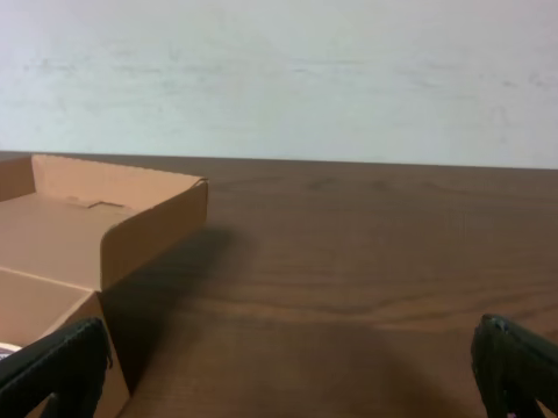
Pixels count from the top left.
I wonder if the surface at (x=1, y=388) is further away from the camera than the surface at (x=195, y=123). Answer yes or no.
Answer:
No
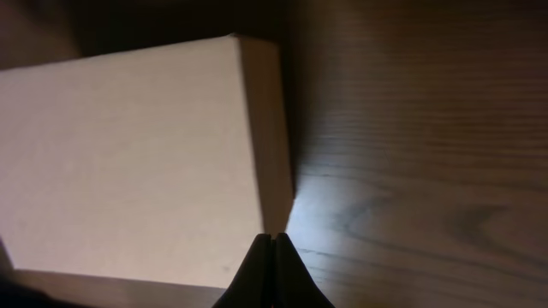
I wonder if the surface at (x=126, y=188) is further away from the camera than the surface at (x=534, y=254). Answer yes or no.
Answer:
No
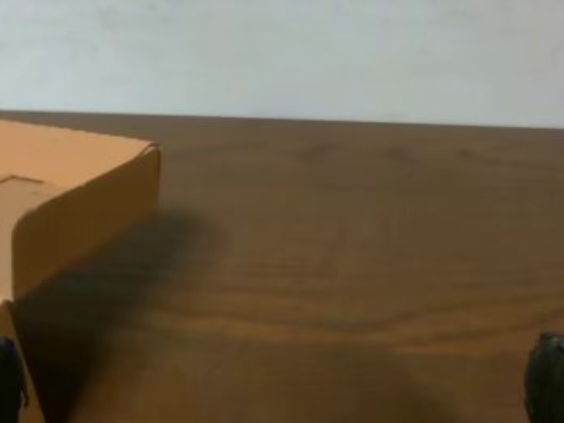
I wonder if the surface at (x=378, y=372) is further away from the camera than the surface at (x=561, y=179). Answer yes or no.
Answer:
No
